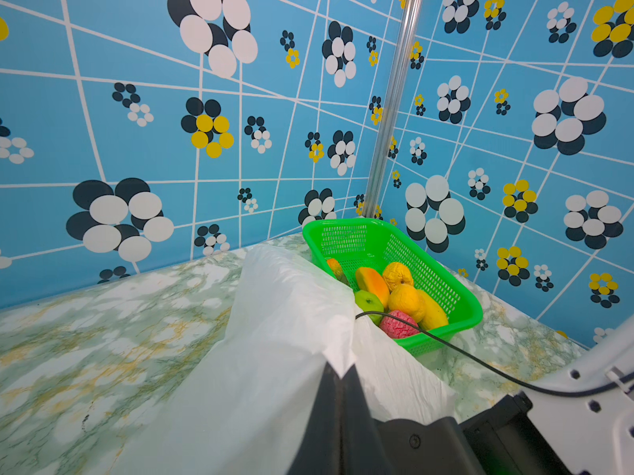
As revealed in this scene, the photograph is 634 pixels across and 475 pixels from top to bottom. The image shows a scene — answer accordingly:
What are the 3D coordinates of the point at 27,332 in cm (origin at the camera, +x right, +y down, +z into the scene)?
(-43.3, 13.1, 45.0)

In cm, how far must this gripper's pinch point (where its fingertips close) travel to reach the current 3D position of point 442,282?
52.6

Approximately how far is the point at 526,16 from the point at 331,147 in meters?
0.54

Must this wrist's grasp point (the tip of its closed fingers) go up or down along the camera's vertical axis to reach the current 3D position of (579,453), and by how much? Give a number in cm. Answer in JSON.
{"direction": "down", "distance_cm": 6.4}

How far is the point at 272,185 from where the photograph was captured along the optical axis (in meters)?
0.73

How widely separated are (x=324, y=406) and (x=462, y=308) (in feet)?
1.72

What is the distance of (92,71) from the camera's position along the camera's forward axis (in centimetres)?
43.5

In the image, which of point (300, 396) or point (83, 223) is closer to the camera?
point (300, 396)

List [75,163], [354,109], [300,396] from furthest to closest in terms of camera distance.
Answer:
[354,109], [75,163], [300,396]

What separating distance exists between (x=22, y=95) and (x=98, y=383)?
0.40 m

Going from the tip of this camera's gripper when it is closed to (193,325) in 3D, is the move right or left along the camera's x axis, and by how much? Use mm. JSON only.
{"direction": "left", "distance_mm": 219}

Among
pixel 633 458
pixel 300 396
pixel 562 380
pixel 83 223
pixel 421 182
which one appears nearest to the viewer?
pixel 300 396

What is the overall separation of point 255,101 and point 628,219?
82.6 cm

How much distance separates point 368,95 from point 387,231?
0.40 m

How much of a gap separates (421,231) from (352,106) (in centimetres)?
43.6

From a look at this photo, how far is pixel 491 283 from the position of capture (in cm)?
72.6

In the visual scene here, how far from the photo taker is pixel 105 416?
0.37m

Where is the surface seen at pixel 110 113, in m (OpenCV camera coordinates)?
(-0.348, -0.200, 0.470)

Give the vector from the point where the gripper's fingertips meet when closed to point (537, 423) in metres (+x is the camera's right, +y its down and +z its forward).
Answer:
(0.126, 0.060, 0.060)

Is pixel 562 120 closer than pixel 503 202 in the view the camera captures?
Yes

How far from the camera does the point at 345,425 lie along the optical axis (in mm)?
71

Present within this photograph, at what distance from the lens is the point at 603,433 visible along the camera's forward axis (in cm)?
13.5

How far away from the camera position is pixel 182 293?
551mm

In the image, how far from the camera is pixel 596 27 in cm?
46.5

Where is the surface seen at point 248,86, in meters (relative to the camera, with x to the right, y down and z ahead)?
(-0.147, -0.312, 0.578)

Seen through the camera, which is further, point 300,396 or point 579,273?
point 579,273

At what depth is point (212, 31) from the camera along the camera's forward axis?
1.635ft
